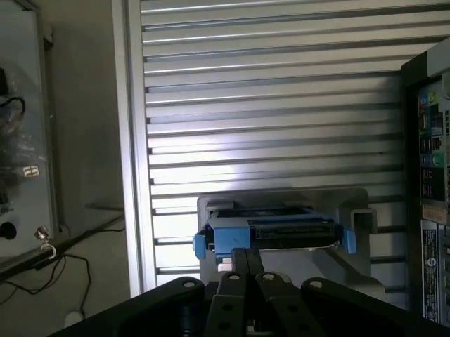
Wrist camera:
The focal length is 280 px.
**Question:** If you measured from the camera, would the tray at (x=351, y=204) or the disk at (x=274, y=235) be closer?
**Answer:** disk

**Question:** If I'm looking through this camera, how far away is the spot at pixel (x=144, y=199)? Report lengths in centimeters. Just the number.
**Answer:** 36.2

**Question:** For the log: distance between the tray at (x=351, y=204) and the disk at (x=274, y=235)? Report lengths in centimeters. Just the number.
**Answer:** 19.3

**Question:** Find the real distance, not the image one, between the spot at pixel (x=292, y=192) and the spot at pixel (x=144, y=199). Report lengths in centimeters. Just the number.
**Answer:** 19.2

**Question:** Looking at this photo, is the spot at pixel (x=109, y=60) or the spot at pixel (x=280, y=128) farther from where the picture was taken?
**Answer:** spot at pixel (x=109, y=60)

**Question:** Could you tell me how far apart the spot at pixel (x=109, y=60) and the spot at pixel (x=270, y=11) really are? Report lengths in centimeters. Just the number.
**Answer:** 103.1

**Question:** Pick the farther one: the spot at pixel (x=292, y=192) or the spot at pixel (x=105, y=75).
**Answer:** spot at pixel (x=105, y=75)

